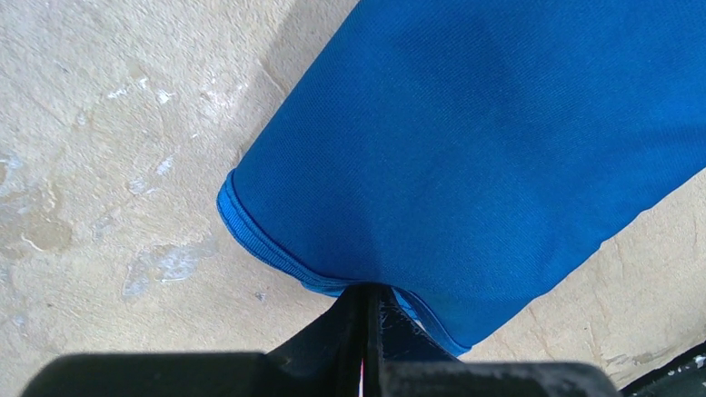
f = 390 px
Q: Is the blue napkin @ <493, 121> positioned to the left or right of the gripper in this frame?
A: right
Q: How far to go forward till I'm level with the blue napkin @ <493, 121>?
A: 0.6 centimeters
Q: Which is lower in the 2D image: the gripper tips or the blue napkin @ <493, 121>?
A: the gripper tips
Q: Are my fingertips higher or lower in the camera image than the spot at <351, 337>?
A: higher
